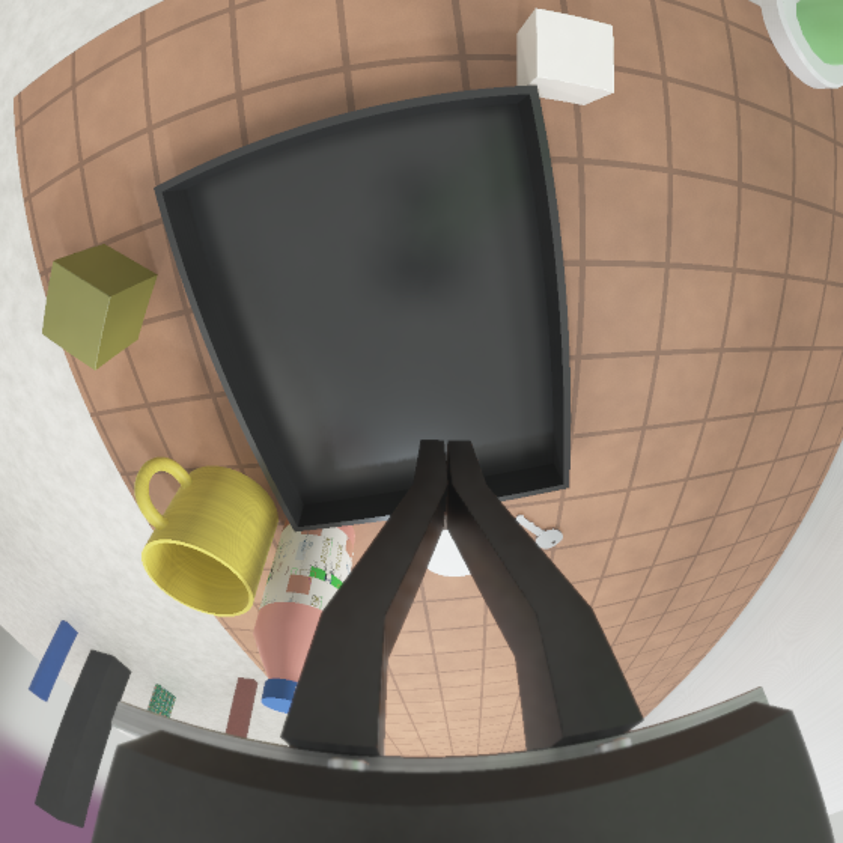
sideways move to the tray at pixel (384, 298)	left by 2.7 cm
L/R offset from the jaws to the key	right by 9.3 cm
the block at pixel (97, 303) left-right relation to gripper	left
required lateral move for the mug	left
